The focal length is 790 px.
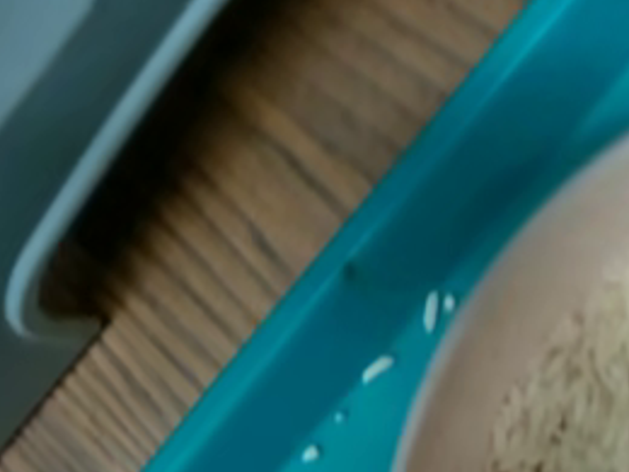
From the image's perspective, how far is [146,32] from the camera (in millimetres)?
99

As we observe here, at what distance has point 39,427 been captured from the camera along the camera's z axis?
0.15m

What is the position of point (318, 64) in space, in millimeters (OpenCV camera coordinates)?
(1, -29, 139)

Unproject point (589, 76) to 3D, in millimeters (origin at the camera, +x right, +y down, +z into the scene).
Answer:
(43, -25, 120)

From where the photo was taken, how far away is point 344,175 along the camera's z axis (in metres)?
0.14

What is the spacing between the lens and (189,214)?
5.67 inches

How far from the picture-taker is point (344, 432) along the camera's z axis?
132 mm

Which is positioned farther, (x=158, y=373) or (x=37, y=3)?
(x=158, y=373)

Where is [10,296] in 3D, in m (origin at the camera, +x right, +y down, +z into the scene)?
(-0.043, 0.009, 0.116)

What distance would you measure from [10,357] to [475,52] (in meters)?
0.09

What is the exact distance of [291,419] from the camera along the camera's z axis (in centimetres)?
13.0

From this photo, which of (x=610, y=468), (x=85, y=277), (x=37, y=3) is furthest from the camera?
(x=85, y=277)

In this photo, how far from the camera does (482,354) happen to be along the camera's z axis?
11.3 cm

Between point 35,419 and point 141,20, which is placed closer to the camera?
point 141,20

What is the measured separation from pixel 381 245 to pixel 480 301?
0.68 inches

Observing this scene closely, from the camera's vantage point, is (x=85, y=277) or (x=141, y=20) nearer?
(x=141, y=20)

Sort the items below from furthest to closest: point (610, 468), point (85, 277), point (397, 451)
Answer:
point (85, 277)
point (397, 451)
point (610, 468)

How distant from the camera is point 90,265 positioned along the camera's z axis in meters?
0.15

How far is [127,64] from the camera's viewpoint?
0.328 ft

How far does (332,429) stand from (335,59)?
6.3 cm

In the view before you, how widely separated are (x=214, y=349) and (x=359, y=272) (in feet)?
0.12

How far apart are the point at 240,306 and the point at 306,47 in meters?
0.05

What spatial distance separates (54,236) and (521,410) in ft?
0.23
